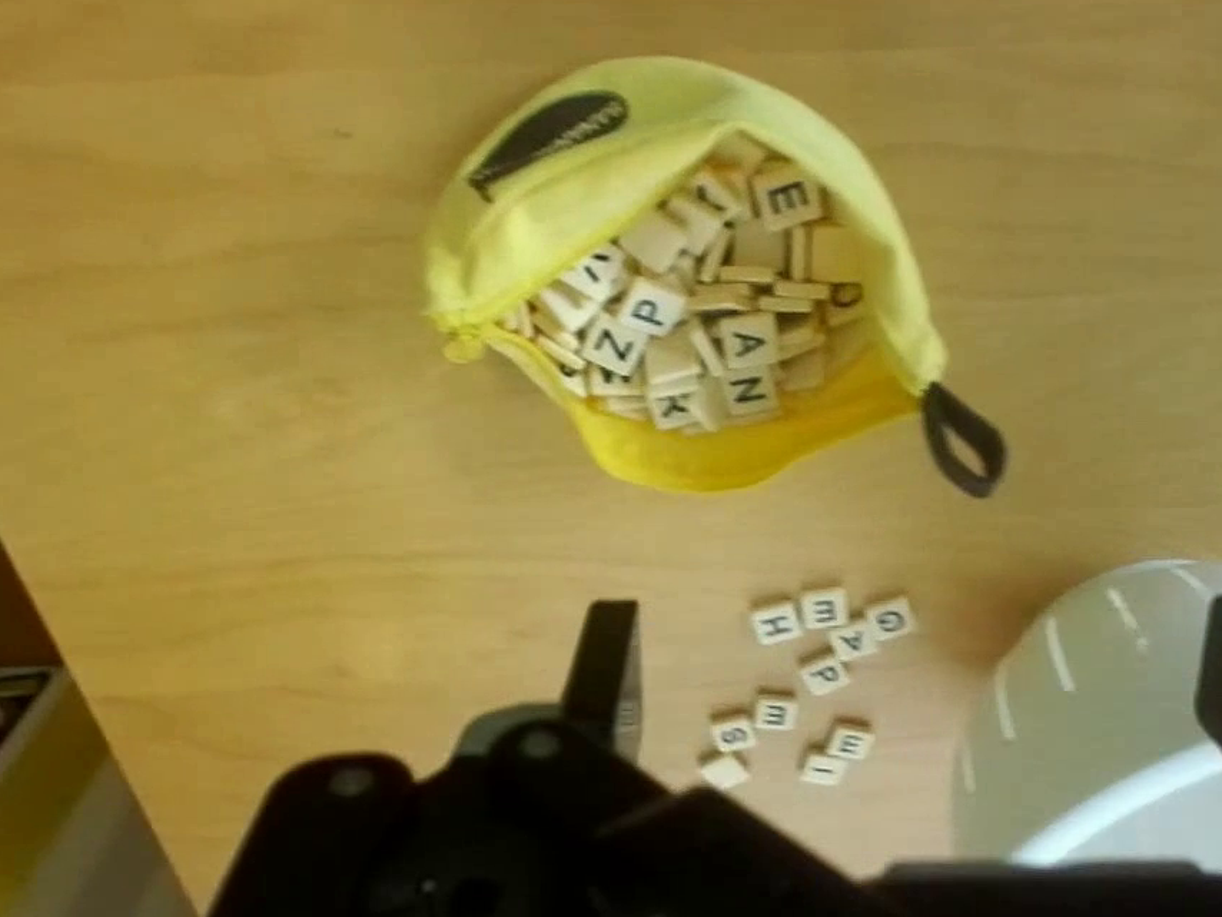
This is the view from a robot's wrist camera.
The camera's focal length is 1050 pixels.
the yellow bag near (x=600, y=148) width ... 15 cm.
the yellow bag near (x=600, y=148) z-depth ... 30 cm.
